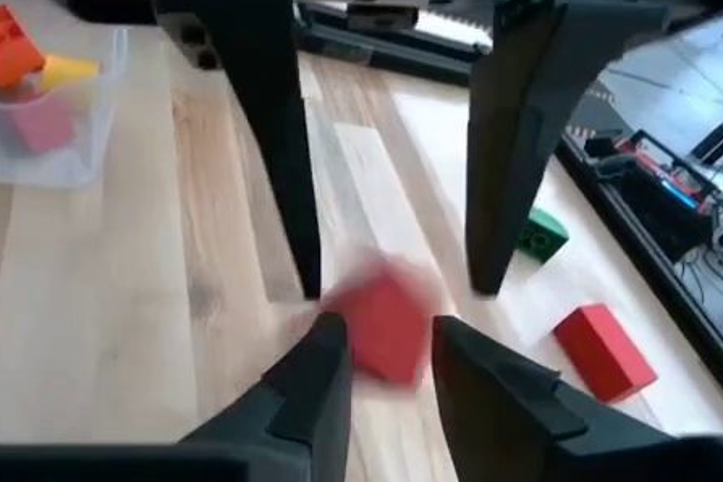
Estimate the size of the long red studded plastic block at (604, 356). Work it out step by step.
True size ≈ 6.2 cm
Opposite edges: (572, 312), (631, 393)
Size in pixels = sqrt((631 - 572)^2 + (393 - 312)^2) = 100 px
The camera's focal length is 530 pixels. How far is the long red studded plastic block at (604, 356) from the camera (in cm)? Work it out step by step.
Distance = focal length * true size / size in pixels = 530 * 6.2 / 100 = 32.9 cm
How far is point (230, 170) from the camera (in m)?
0.359
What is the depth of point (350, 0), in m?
0.137
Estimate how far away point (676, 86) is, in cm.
381.6
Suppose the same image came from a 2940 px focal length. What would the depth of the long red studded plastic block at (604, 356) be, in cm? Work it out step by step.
Distance = focal length * true size / size in pixels = 2940 * 6.2 / 100 = 182.3 cm
